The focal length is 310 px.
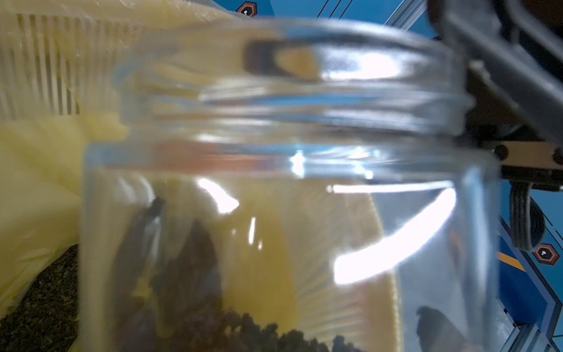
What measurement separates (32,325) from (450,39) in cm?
40.9

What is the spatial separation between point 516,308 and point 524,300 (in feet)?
0.096

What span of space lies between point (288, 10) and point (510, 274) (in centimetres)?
74.2

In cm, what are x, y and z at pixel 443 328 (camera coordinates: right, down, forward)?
(4.6, 4.0, 9.2)

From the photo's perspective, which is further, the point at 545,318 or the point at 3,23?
the point at 545,318

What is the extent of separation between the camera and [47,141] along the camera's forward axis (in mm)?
220

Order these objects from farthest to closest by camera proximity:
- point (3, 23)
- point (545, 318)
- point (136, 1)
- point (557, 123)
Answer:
point (545, 318) > point (136, 1) > point (3, 23) > point (557, 123)

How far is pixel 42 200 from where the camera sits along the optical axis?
0.263m

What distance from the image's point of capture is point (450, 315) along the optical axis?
0.070 m

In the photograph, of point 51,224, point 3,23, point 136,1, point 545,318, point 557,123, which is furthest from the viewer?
point 545,318

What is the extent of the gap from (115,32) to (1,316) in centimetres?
27.8

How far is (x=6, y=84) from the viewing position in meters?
0.175

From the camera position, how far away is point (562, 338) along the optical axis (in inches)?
26.77

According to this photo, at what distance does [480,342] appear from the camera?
69 mm

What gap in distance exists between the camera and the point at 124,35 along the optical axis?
19.1 cm

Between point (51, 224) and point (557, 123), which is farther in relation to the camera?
point (51, 224)

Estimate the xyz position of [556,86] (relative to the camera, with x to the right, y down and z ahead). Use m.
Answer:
(0.049, -0.015, 0.054)

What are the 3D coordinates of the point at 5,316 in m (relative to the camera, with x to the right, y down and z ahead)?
(-0.261, 0.123, 0.311)

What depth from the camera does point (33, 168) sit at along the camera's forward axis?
234 mm

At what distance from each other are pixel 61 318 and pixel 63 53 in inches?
10.25

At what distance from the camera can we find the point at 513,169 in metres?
0.127

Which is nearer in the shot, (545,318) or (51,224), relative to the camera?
(51,224)

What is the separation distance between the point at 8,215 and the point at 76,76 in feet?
0.421
